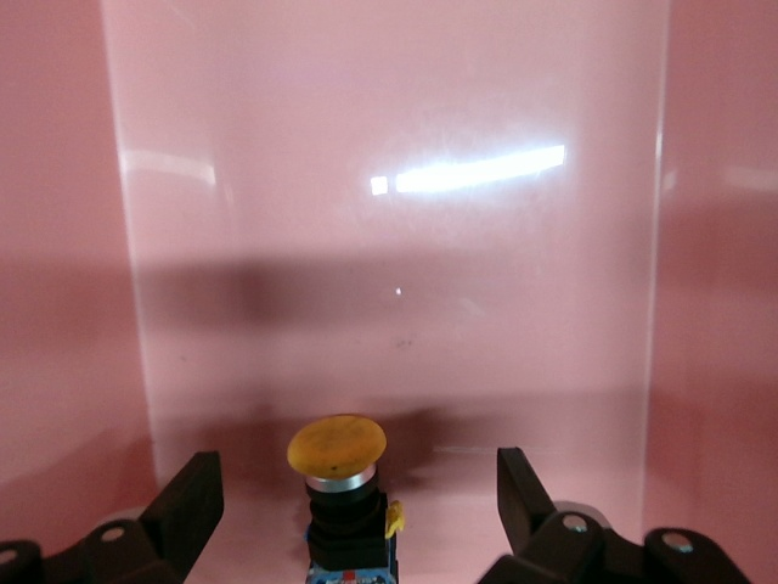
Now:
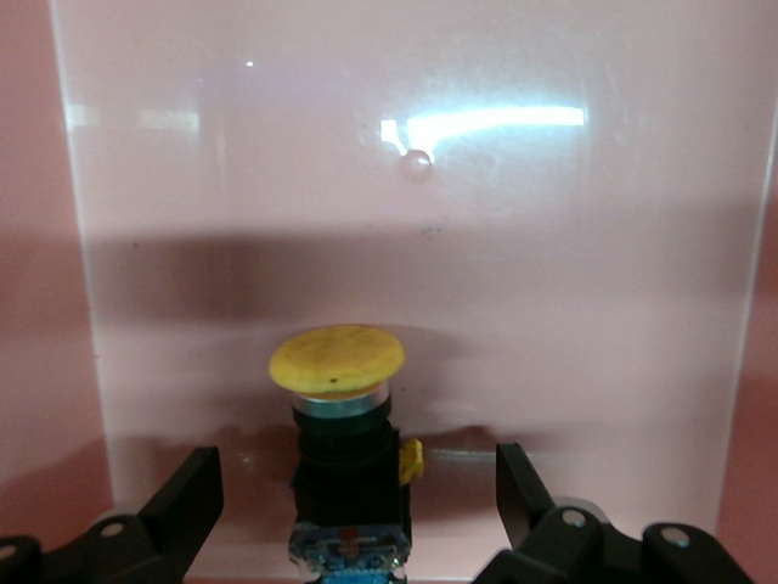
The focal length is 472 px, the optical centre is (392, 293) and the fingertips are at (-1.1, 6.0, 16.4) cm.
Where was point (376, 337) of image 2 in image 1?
[365, 427]
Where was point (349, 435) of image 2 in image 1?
[346, 504]
